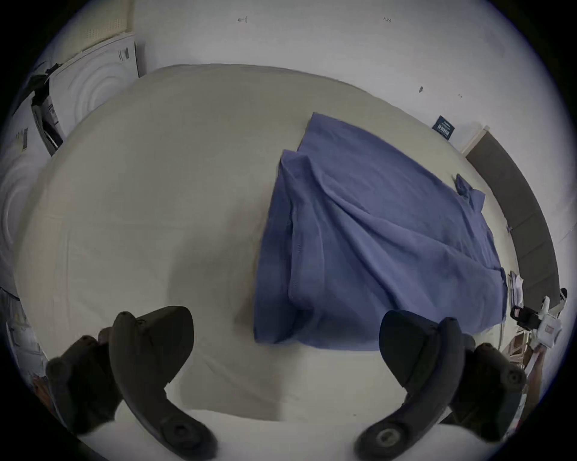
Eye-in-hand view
Between point (x=179, y=166) and point (x=235, y=96), which is at greater depth?
Answer:
point (x=235, y=96)
What depth does the camera see point (x=302, y=89) at, in millimeters? A rough figure will do. Spell it out.
Answer:
three hundred seventy-five millimetres
Point (x=146, y=154) vs point (x=224, y=109): is the first one nearer the camera? (yes/no)
Answer:
yes
nearer the camera? point (x=172, y=190) or point (x=298, y=110)
Answer:
point (x=172, y=190)
If you measured straight from point (x=146, y=154) to point (x=298, y=110) with a ruler, what would you get, in millimeters? A rough figure will do. Spell it out.
Answer:
two hundred eighty millimetres
